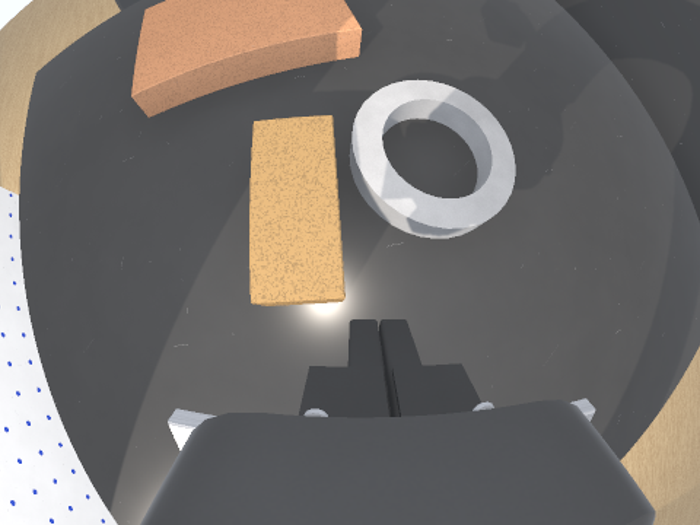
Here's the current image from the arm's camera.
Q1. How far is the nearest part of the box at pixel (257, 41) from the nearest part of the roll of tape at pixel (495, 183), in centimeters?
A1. roughly 5.6 cm

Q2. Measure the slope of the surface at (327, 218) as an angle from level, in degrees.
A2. roughly 0°

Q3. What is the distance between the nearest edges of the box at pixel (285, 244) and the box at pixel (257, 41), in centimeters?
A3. roughly 7.7 cm

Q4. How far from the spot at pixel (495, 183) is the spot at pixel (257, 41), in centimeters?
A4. roughly 19.7 cm

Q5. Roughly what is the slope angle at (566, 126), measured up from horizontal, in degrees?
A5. roughly 0°

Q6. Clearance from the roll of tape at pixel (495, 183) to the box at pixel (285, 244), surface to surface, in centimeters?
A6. roughly 1.2 cm

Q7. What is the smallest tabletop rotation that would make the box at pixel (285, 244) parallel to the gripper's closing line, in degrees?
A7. roughly 86°

